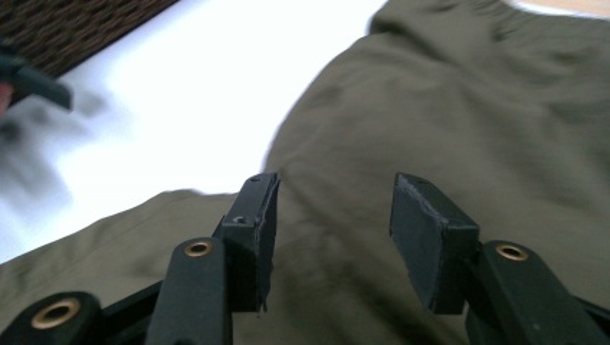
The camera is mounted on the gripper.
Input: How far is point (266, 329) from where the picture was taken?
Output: Approx. 0.154 metres
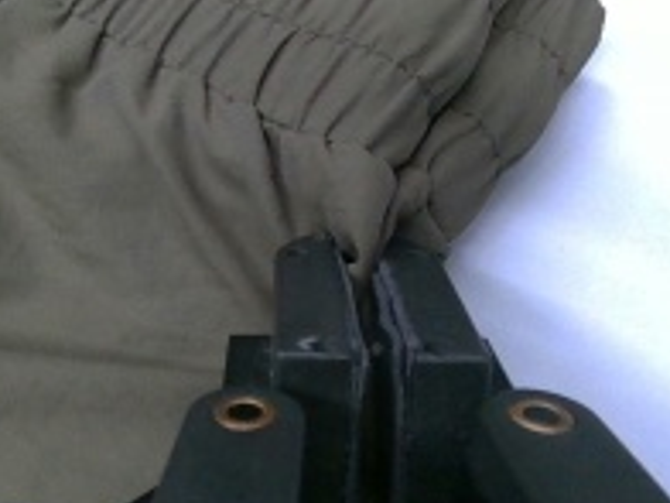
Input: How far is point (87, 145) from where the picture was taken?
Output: Approx. 0.122 metres
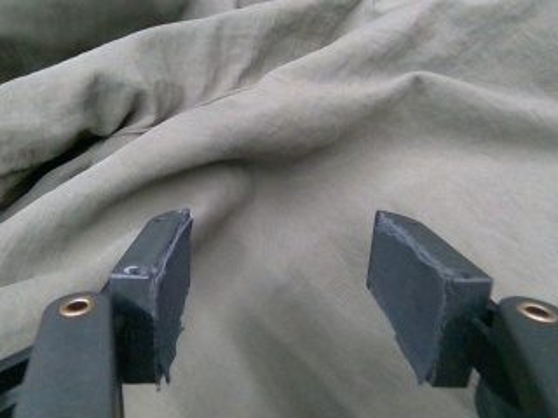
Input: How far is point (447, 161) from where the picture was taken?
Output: Approx. 0.165 metres
